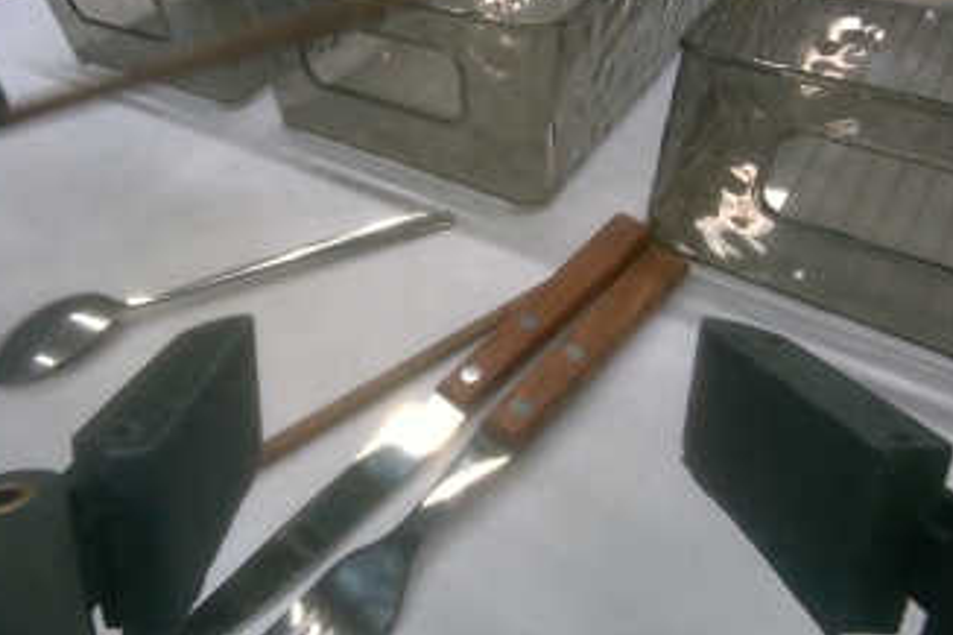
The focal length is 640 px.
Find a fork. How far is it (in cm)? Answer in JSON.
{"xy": [334, 624], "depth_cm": 15.8}
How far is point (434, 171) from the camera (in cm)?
27.5
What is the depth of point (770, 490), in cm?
8.0
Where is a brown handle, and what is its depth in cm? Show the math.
Location: (577, 355)
Edges: (570, 330), (604, 362)
Size in pixels = sqrt((604 - 570)^2 + (362 - 330)^2) = 47 px
Real size ≈ 1.4 cm
Distance = focal length * real size / size in pixels = 640 * 1.4 / 47 = 19.1 cm
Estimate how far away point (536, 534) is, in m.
0.171
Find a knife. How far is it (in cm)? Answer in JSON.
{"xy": [416, 431], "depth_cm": 19.4}
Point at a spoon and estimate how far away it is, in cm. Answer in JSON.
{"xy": [57, 335], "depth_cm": 23.6}
